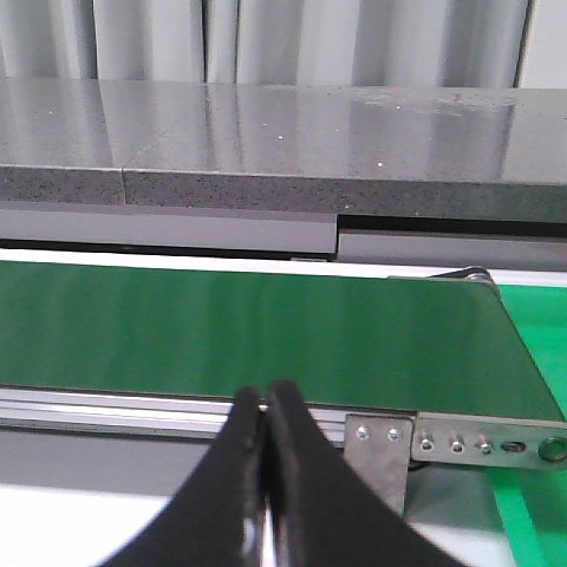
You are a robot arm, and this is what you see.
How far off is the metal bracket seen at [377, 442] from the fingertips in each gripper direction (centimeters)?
5.7 to the right, then 11.9 down, then 15.4 forward
